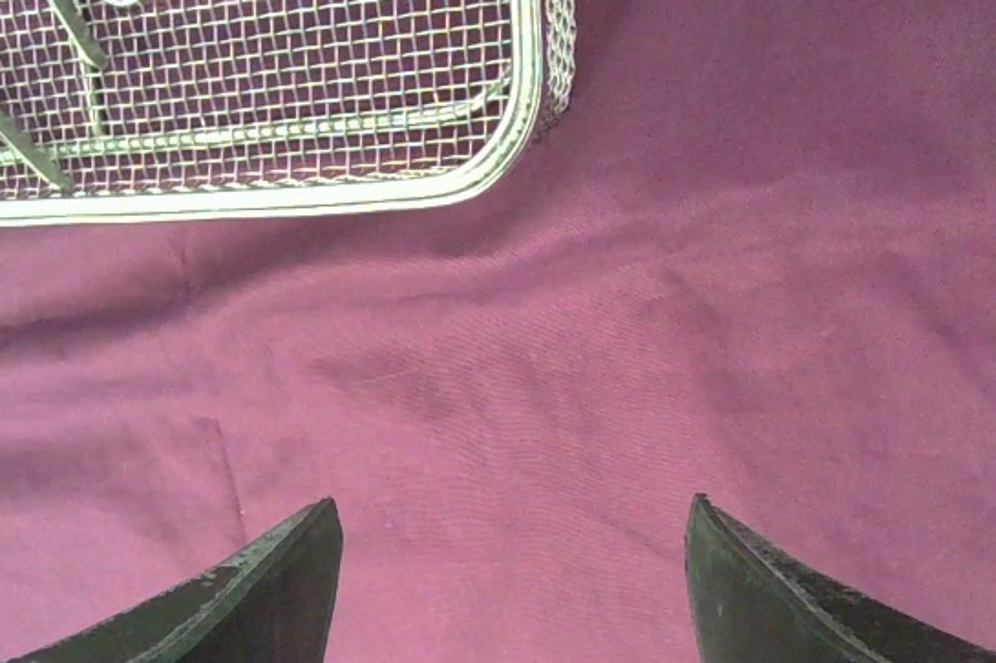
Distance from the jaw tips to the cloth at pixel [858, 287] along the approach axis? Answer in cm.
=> 8.4cm.
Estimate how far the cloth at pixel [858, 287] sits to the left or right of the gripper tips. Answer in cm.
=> Probably 9.5cm right.
